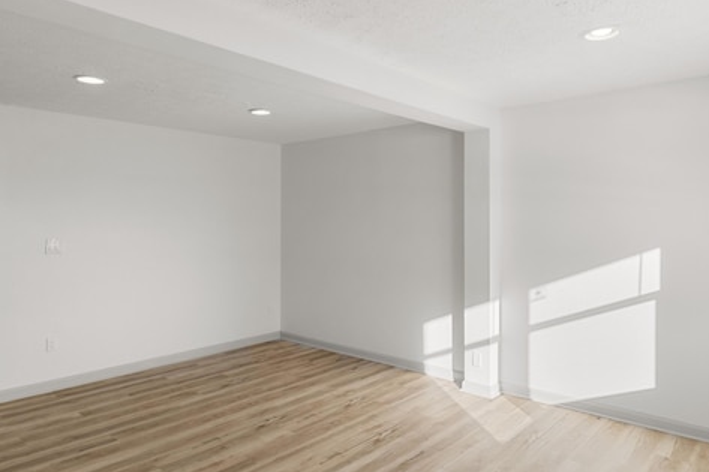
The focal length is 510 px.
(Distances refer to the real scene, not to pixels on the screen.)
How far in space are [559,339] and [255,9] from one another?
327 cm

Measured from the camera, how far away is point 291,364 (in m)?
5.18

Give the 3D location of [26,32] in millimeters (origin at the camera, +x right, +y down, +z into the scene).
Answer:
(-1660, -1029, 2553)

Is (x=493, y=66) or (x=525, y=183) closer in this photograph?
(x=493, y=66)

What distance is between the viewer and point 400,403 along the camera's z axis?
13.4ft

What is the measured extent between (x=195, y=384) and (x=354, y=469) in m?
2.11

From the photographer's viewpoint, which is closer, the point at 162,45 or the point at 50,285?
the point at 162,45

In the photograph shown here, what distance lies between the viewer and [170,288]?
17.1ft

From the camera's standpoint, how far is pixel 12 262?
413cm

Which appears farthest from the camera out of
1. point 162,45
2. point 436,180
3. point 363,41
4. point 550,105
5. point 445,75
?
point 436,180

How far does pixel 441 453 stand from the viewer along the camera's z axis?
3.23 meters

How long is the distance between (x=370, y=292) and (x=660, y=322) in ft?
8.68

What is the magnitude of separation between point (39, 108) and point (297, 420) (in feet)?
10.9

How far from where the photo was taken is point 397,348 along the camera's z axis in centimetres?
513

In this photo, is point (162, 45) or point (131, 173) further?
point (131, 173)

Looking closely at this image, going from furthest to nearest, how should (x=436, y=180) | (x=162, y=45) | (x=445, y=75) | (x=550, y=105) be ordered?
(x=436, y=180)
(x=550, y=105)
(x=445, y=75)
(x=162, y=45)

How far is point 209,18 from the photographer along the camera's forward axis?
2.20m

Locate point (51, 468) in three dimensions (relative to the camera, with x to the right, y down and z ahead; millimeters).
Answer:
(-1800, 1382, 2973)

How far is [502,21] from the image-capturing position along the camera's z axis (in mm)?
2464

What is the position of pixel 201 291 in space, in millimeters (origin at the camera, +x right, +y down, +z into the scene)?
(-1663, 604, 5483)

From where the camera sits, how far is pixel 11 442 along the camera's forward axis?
130 inches

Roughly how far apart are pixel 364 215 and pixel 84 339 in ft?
9.60

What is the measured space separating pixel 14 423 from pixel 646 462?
4282 millimetres
